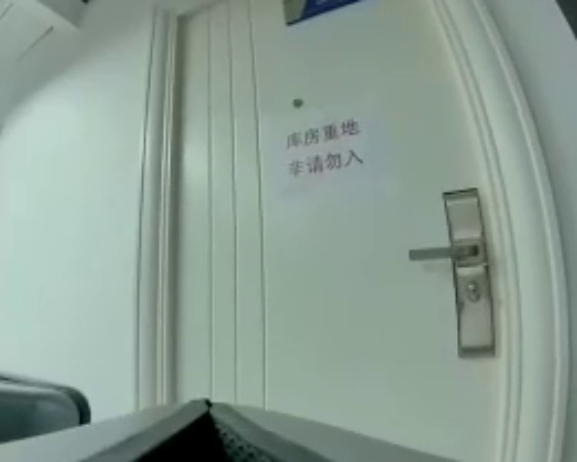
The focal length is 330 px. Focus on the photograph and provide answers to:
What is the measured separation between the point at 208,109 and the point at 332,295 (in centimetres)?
67.3

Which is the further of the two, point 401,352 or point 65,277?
point 65,277

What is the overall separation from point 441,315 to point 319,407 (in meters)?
0.325

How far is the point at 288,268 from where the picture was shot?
0.797 m

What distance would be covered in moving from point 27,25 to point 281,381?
2528mm

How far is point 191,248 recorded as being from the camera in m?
0.918

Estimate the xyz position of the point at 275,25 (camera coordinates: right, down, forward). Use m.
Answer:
(-0.019, -0.640, 0.958)

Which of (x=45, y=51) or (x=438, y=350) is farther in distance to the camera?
(x=45, y=51)

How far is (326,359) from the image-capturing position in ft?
2.363

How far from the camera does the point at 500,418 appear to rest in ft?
1.822

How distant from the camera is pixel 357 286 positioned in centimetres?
72.9

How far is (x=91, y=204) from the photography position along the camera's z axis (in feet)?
3.561

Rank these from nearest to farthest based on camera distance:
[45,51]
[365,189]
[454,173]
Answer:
[454,173] → [365,189] → [45,51]

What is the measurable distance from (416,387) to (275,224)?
48.4 cm

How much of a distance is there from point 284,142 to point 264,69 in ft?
0.860

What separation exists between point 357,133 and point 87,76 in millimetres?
1310

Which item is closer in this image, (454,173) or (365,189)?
(454,173)

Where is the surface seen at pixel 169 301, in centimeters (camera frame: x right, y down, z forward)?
(-33.4, 20.3, 89.0)

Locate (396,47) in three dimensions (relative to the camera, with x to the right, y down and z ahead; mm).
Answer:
(287, -457, 796)

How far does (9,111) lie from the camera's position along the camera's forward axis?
5.575 ft

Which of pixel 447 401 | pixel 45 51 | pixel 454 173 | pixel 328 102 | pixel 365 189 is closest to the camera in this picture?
pixel 447 401

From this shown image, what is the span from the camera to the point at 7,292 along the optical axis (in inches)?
49.68

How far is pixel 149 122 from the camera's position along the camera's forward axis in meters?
1.020
